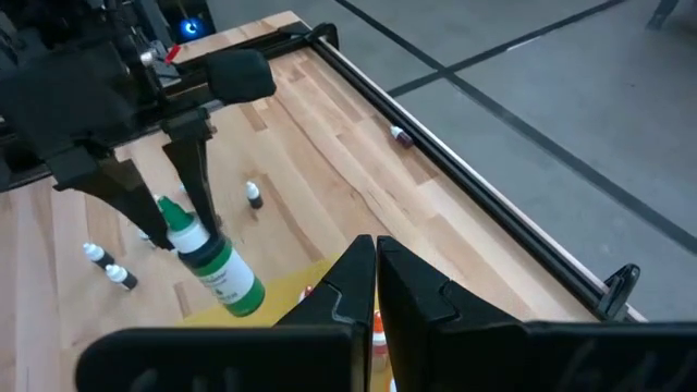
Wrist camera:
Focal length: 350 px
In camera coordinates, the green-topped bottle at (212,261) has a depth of 26 centimeters.
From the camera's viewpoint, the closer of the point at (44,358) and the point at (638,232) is the point at (44,358).
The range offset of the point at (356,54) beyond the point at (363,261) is 224 centimeters.
